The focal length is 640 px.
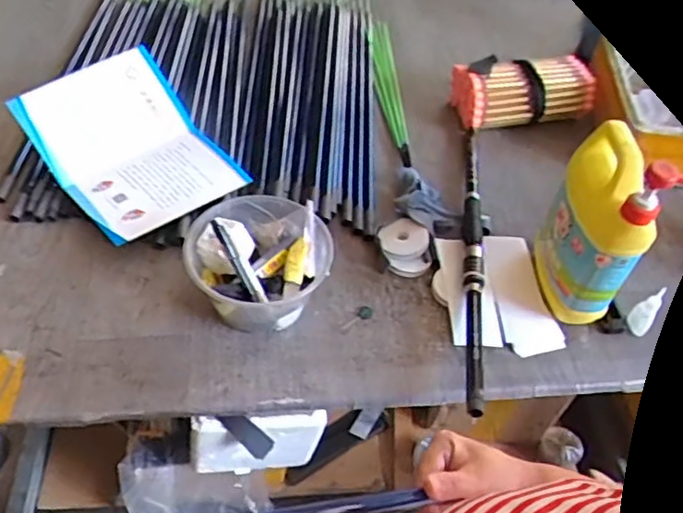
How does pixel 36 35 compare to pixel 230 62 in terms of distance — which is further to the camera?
pixel 230 62

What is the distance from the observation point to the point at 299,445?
109.7 cm

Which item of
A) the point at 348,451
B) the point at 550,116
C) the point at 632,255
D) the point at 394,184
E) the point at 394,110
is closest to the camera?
the point at 632,255

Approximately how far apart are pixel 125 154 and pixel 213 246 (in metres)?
0.254

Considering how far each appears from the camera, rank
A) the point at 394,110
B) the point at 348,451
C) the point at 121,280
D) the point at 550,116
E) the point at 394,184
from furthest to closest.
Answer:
the point at 348,451
the point at 394,110
the point at 550,116
the point at 394,184
the point at 121,280

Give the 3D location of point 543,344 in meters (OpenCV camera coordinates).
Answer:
(0.248, 0.108, 0.786)

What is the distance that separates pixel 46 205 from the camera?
857 millimetres

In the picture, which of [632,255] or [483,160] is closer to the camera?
[632,255]

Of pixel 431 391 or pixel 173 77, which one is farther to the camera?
pixel 173 77

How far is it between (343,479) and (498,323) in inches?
26.78

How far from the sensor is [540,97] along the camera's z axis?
1057 millimetres

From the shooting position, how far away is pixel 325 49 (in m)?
1.488

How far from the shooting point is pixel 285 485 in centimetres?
130.6

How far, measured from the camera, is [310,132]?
1739 millimetres

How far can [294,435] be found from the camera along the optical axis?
106.2 centimetres

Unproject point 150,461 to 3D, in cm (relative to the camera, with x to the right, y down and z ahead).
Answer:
(-35.1, 37.8, 117.8)

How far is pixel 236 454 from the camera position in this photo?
1095mm

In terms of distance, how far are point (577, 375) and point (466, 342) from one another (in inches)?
5.50

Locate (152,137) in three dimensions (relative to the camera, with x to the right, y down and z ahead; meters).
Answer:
(-0.273, -0.172, 0.927)

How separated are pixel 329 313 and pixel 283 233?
113mm

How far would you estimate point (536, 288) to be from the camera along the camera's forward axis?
837 mm

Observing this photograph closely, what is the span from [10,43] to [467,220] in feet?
2.906

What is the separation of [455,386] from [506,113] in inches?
20.18
